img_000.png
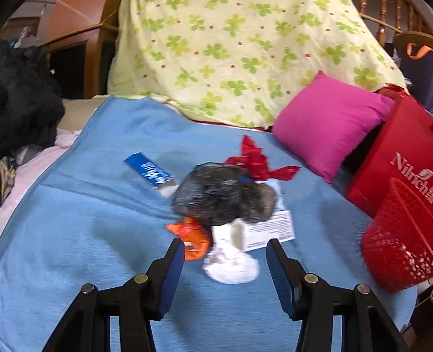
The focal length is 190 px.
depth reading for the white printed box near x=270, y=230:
9 inches
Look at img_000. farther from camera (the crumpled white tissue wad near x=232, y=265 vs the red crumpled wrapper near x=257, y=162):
the red crumpled wrapper
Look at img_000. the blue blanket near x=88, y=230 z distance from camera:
9 inches
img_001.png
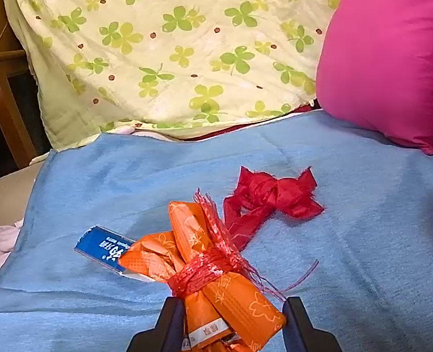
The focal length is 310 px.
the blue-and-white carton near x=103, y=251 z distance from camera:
12 inches
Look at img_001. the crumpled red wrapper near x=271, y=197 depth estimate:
14 inches
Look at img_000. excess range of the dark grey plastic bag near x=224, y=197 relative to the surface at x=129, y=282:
6 inches
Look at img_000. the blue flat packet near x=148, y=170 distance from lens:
12 inches
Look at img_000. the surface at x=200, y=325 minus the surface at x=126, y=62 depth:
-25 inches
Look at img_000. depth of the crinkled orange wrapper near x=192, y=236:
9 inches
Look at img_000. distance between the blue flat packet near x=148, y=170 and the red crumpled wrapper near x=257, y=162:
7 inches
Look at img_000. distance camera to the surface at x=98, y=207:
10 inches
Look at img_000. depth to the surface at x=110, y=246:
8 inches
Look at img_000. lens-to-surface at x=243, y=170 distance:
10 inches
